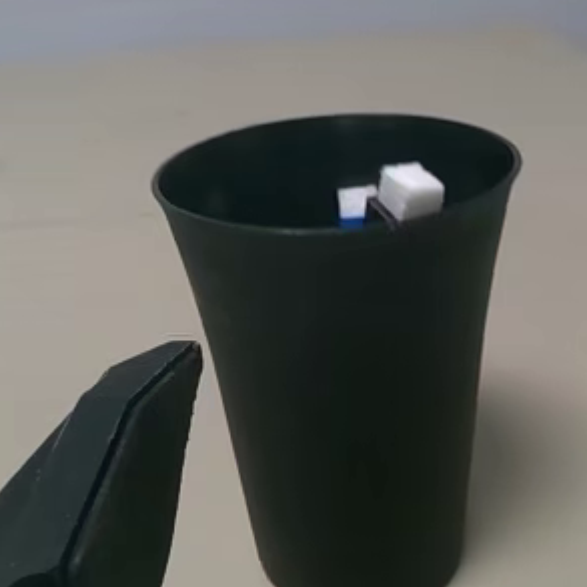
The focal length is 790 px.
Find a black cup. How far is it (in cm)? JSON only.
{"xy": [345, 333], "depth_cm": 16.2}
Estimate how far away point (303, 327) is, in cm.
16.2
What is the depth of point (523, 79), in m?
0.76
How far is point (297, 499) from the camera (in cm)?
19.6
